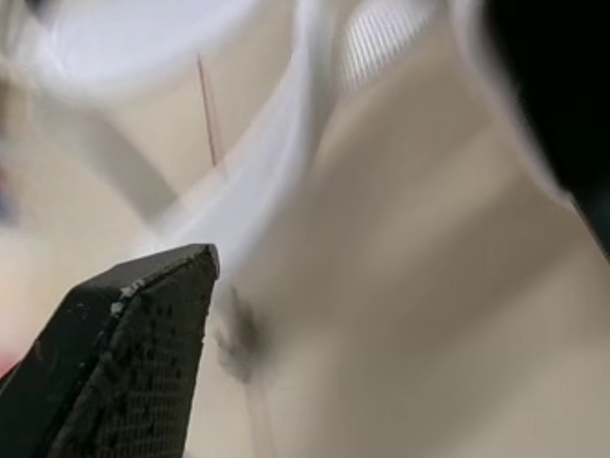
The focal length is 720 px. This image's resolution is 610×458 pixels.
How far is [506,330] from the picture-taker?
13.3 cm

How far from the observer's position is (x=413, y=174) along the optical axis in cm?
16.0

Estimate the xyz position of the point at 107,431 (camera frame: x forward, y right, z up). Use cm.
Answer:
(6.8, -1.8, -1.8)

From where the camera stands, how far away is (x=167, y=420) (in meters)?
0.08

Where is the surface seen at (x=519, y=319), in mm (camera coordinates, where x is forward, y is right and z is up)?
(131, 40, -17)

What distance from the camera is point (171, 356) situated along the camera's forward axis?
0.08 meters

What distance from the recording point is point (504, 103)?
0.10m

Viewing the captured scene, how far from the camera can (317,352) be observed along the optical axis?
0.586 feet

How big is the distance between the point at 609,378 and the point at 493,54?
0.186 ft

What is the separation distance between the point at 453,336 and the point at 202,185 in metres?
0.12

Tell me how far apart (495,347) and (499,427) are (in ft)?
0.05

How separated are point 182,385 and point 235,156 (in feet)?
0.46

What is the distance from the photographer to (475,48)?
0.306 ft

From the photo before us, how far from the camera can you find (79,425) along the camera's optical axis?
6.3cm

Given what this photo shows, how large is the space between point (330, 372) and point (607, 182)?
3.50 inches

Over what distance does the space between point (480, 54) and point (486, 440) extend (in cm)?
7.4

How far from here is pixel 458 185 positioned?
150 mm

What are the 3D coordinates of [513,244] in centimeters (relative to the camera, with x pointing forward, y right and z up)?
(13.5, 4.0, -0.3)
